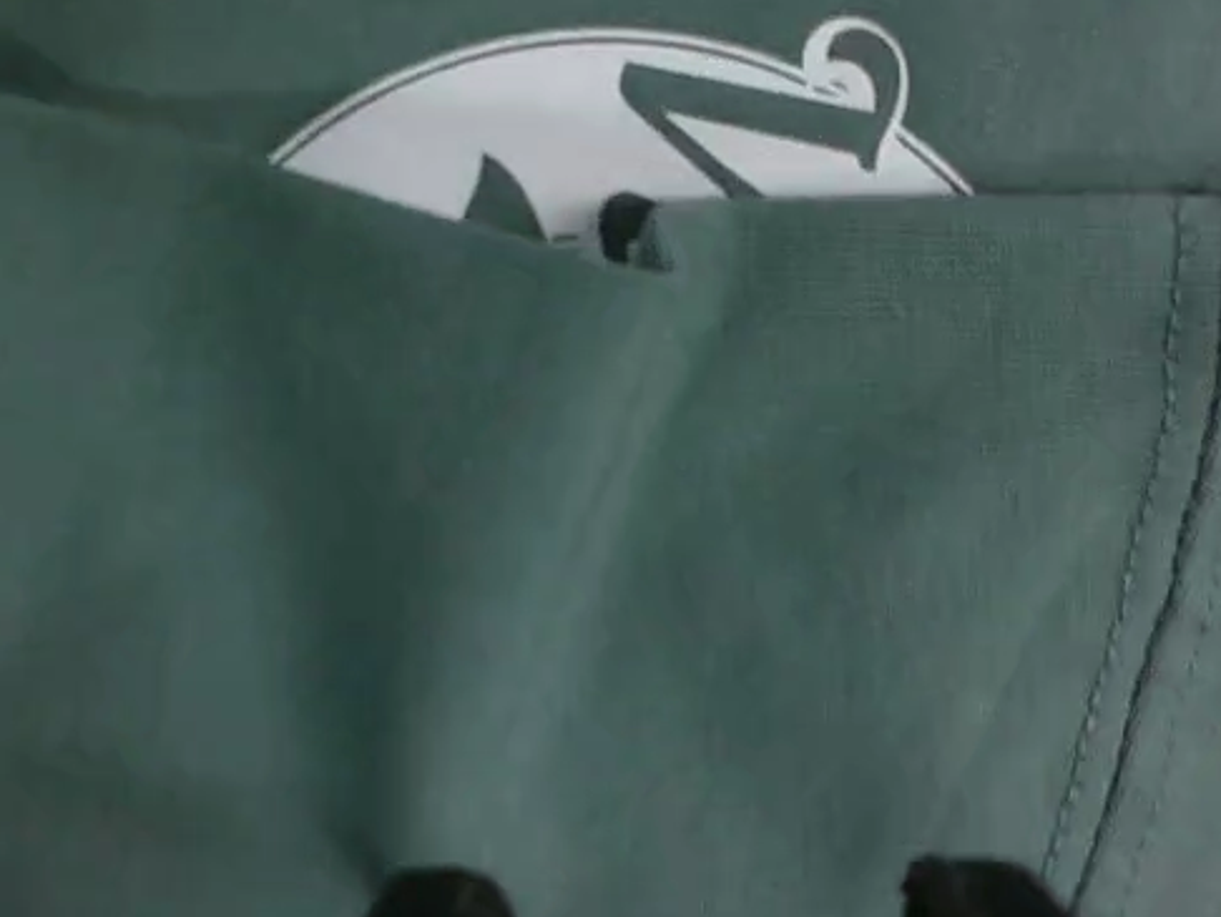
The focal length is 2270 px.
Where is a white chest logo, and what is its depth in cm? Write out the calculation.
Location: (604, 124)
Opposite edges: (300, 173), (907, 92)
Size in pixels = sqrt((907 - 300)^2 + (173 - 92)^2) = 612 px
Physical size: about 5.0 cm
Distance = focal length * physical size / size in pixels = 2270 * 5.0 / 612 = 18.5 cm
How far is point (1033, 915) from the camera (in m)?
0.107
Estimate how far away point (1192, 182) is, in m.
0.183
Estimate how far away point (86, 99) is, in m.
0.186
